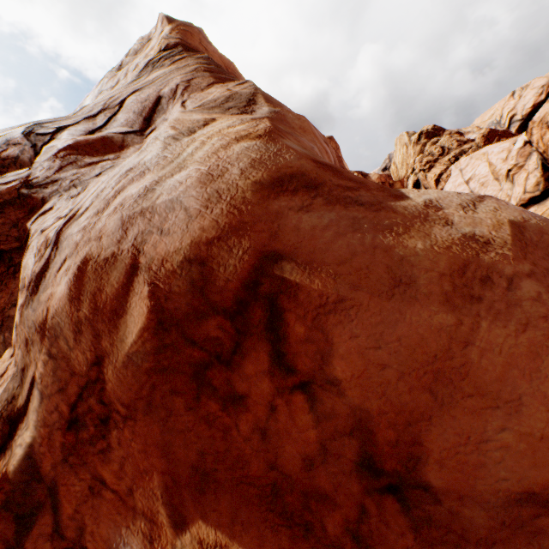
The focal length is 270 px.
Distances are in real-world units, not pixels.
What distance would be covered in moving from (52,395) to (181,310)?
3480 millimetres

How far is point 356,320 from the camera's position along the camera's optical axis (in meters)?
3.06

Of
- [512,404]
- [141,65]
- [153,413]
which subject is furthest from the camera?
[141,65]

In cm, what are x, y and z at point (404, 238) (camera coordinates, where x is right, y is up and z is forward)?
(157, 44, 331)

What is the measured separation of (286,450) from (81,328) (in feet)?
12.8

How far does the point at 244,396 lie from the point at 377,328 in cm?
184

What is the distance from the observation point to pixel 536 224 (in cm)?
357

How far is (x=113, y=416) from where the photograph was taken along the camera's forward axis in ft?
14.6

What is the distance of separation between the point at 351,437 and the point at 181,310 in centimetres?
262

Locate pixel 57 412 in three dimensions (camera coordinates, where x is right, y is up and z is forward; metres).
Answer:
(-3.88, -2.45, 4.89)

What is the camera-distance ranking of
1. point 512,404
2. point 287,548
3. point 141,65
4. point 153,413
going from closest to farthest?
point 512,404 → point 287,548 → point 153,413 → point 141,65

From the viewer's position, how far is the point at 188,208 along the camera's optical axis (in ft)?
12.6

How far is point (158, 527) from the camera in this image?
4.00 m

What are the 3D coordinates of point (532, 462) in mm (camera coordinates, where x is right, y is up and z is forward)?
(2595, -1896, 2764)

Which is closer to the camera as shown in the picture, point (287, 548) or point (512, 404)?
point (512, 404)

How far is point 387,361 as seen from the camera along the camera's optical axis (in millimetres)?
3029

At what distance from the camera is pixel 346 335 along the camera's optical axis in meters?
3.09

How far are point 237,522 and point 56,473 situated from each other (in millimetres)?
3508

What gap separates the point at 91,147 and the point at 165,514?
10010mm

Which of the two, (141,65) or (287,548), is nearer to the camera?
(287,548)

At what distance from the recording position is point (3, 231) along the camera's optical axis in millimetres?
7555

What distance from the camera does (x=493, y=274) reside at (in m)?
3.06
